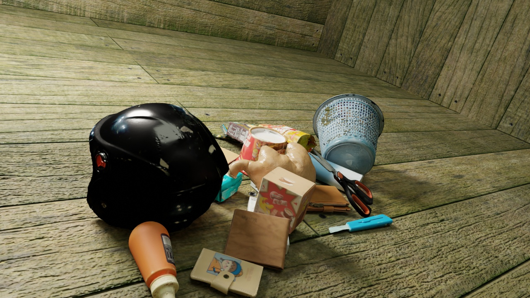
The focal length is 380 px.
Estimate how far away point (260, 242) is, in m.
0.71
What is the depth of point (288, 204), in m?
0.76
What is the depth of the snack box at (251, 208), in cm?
81.1
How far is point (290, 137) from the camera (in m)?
1.26
